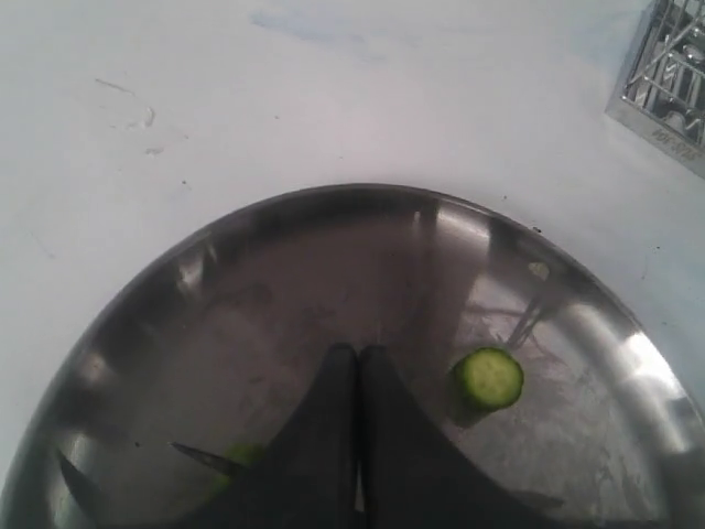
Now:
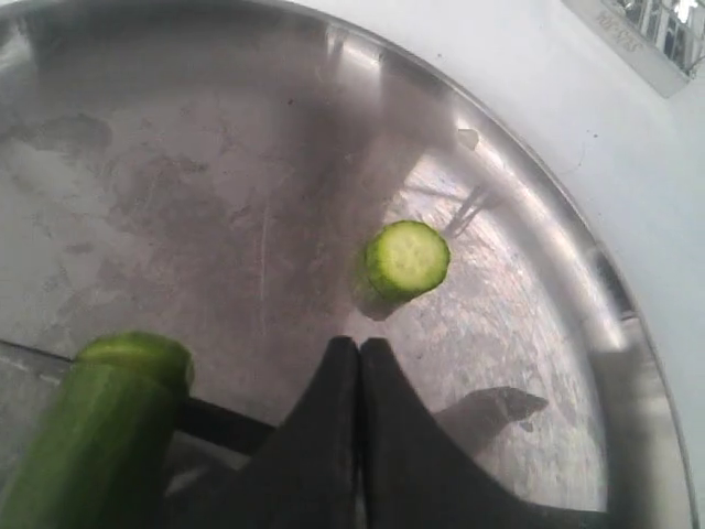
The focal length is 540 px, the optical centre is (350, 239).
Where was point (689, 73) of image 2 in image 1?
out of view
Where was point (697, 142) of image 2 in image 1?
out of view
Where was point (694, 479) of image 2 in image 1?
out of view
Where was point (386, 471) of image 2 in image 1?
on the gripper
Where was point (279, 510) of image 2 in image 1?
on the gripper
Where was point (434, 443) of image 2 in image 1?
on the gripper
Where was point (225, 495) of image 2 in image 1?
on the gripper
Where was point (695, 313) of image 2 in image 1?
out of view
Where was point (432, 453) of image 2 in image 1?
on the gripper
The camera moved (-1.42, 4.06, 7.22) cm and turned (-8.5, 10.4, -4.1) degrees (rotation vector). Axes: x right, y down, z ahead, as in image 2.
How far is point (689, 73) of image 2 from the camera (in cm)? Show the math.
Match in image 1: out of view, so can't triangulate
Depth ≈ 30.8 cm
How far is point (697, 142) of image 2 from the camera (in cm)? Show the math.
Match in image 1: out of view, so can't triangulate
Depth ≈ 28.5 cm
